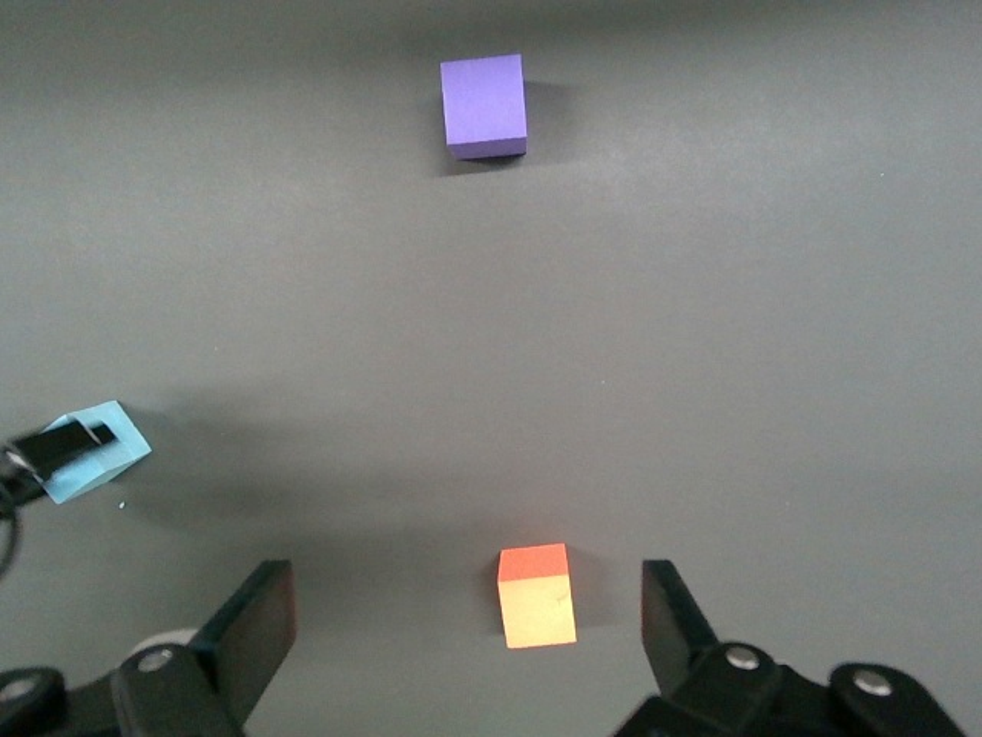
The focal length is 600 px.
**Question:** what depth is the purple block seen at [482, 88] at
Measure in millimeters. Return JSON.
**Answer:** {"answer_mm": 469}

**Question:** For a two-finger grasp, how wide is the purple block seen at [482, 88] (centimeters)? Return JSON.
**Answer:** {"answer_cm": 6.3}

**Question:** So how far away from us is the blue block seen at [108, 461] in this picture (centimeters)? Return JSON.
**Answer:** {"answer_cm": 52.3}

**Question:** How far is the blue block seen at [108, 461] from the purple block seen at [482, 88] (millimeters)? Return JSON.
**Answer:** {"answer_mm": 455}

